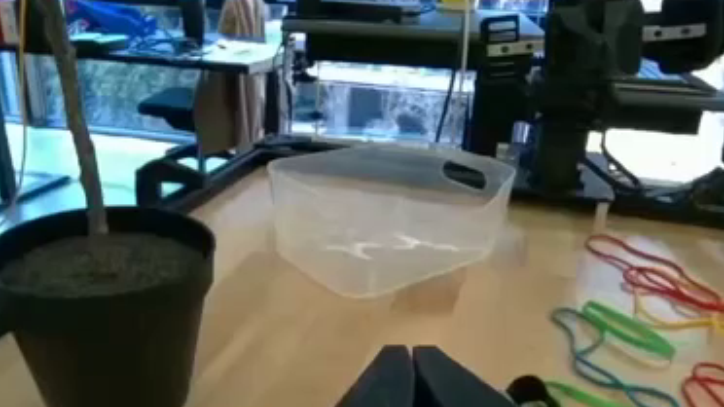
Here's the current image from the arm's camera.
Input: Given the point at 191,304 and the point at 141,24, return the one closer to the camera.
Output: The point at 191,304.
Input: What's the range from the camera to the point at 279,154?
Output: 82.5 centimeters.
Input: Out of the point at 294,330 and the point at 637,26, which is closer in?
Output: The point at 294,330 sits closer.
